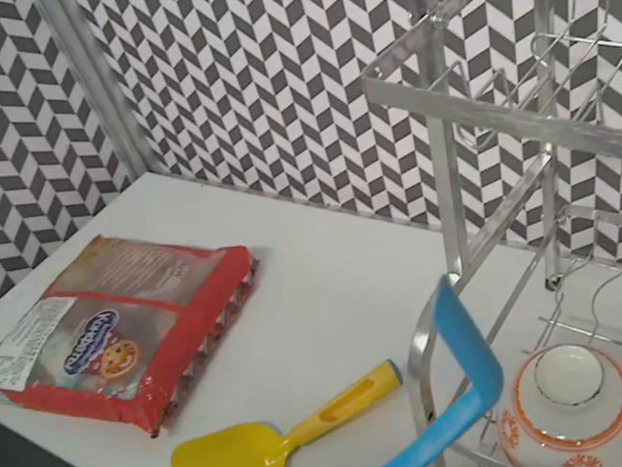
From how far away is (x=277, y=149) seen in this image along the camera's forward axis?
2.574 feet

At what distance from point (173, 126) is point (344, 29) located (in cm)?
32.6

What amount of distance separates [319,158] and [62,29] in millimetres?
357

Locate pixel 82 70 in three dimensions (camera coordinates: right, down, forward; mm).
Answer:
(-275, -193, 870)

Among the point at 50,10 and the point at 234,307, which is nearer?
the point at 234,307

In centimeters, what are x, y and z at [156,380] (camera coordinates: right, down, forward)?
(-13.1, 12.4, 61.6)

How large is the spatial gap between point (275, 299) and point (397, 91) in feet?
1.486

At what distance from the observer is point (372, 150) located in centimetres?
69.9

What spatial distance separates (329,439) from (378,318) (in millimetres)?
130

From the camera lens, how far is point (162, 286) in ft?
2.292

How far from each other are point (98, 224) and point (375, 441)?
19.48 inches

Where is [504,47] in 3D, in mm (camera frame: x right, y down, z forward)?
(176, -155, 544)

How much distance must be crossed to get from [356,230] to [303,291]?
0.099 m

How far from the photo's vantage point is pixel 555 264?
59.3cm

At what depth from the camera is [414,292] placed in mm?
654

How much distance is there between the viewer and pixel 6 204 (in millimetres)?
862

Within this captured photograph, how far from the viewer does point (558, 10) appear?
0.497m

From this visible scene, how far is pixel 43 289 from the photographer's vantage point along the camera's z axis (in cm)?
82.4

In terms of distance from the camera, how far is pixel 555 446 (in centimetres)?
39.4
